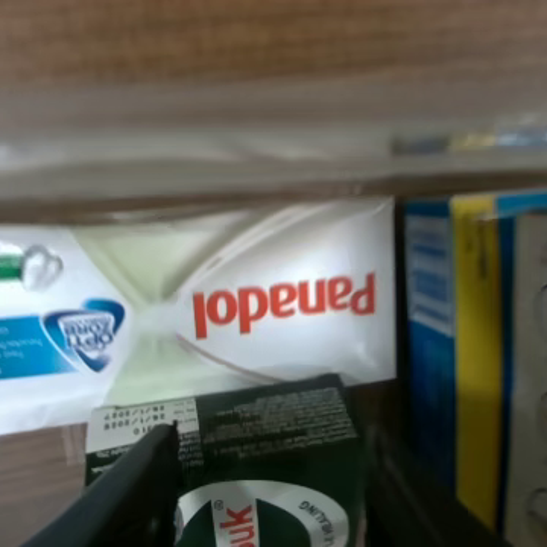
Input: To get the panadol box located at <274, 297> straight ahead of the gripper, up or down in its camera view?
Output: up
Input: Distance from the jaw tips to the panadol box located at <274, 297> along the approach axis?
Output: 3.9 cm
